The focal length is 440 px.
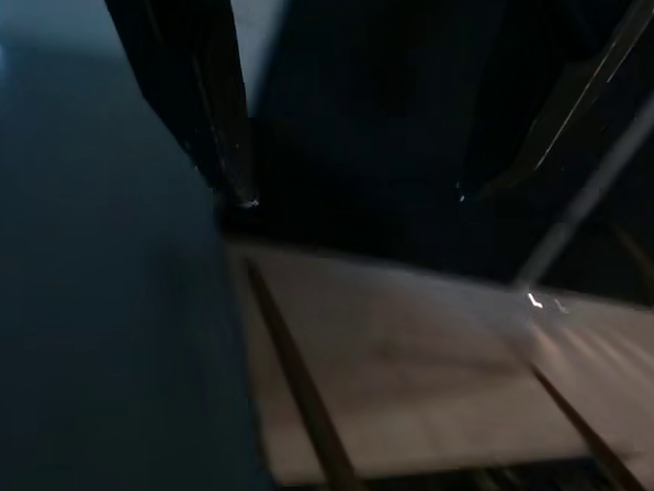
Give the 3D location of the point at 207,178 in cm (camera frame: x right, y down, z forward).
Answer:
(-2.4, -1.4, 8.8)

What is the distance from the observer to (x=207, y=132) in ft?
0.251

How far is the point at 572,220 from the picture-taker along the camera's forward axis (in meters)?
0.928

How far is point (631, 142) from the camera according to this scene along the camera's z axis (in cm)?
85.9

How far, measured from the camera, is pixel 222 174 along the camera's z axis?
84mm

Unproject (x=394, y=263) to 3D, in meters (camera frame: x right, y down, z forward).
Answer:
(0.136, 0.036, 0.880)

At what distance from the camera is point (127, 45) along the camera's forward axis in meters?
0.066

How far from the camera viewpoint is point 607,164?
0.876m

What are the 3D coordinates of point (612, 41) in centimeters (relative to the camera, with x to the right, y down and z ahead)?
(4.1, -2.9, 6.3)

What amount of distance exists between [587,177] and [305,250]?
588mm

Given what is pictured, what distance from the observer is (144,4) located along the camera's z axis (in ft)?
0.199

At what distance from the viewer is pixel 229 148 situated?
8.3 centimetres

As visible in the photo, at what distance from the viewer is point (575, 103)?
7.2cm
